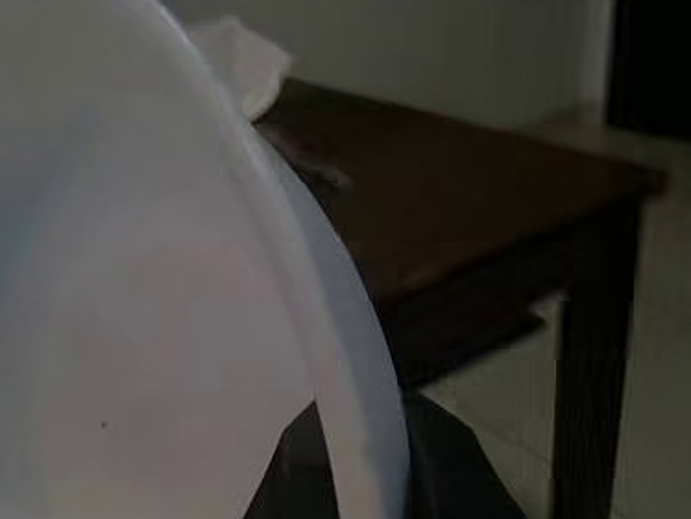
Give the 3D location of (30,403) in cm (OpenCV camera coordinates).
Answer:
(-6.5, 2.9, 14.8)

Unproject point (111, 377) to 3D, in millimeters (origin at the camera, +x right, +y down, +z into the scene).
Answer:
(-43, 22, 135)

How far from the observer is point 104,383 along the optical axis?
137 millimetres

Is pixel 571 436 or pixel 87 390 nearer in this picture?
pixel 87 390

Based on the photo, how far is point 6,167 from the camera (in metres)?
0.13

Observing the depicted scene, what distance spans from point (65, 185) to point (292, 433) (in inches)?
2.81

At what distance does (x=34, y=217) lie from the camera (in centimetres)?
13.7

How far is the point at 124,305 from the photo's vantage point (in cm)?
13.1

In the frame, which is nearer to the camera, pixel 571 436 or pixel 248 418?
pixel 248 418

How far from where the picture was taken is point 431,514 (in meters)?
0.07

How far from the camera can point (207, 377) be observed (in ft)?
0.40

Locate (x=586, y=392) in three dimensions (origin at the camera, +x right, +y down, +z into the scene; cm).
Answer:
(21.1, 11.8, 67.8)

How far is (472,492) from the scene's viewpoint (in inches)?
2.98

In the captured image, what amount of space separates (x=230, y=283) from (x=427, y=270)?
381mm

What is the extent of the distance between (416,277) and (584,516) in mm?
400

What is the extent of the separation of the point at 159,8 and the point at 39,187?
0.223 ft

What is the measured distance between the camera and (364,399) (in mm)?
70

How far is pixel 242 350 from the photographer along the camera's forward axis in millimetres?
115

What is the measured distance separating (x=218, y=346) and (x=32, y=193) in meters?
0.05

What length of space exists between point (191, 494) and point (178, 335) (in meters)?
0.03
